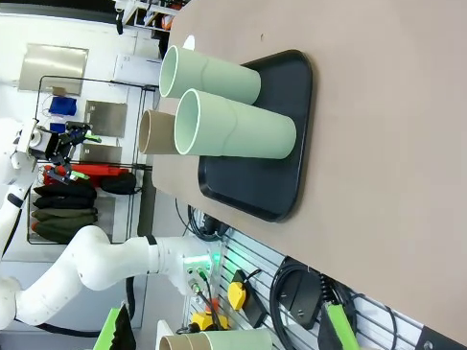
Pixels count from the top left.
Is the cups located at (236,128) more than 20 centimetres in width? No.
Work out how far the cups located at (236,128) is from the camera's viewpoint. 43.4 centimetres.
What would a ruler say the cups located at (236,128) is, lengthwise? 17.3 centimetres.
